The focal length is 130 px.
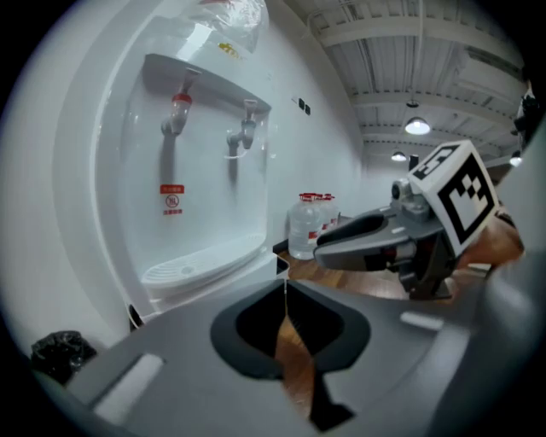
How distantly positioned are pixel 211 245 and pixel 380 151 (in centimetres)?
543.1

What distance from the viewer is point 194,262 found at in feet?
0.539

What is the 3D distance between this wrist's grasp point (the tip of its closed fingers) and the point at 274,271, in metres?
0.220

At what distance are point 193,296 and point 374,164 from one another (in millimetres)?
5253

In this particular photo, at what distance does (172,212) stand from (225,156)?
12.8 cm

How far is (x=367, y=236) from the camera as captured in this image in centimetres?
10.5

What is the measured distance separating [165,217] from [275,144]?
844 millimetres

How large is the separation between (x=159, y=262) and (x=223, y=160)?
19.2cm

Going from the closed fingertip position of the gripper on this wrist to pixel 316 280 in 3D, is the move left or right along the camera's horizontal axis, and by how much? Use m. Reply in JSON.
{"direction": "right", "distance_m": 0.244}

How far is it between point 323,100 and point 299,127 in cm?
86.0

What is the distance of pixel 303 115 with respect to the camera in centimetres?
100.2

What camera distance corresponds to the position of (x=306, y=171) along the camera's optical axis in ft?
3.897

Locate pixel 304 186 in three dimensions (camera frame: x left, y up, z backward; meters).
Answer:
(-0.272, 0.281, -1.190)

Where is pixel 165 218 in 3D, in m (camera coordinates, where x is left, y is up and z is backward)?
(0.155, -0.003, -0.147)

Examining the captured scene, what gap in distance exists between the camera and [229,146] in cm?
20.7

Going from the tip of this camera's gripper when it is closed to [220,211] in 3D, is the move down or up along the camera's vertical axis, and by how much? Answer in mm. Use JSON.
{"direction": "up", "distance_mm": 62}

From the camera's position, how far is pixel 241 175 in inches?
9.39

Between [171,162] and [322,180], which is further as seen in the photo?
[322,180]

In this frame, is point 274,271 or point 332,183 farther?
point 332,183

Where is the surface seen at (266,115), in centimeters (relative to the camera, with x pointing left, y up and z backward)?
(1.9, 21.3, -23.1)

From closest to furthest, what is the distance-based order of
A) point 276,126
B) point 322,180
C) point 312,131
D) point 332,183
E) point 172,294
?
point 172,294
point 276,126
point 312,131
point 322,180
point 332,183

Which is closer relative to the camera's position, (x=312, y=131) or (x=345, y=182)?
(x=312, y=131)

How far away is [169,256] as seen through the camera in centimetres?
15.4

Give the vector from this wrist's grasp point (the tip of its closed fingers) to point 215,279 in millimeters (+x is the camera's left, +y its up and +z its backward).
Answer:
(103, -47, -69)

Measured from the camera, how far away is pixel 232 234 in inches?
9.65

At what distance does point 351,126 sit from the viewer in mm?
2357

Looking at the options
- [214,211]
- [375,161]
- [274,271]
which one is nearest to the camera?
[214,211]
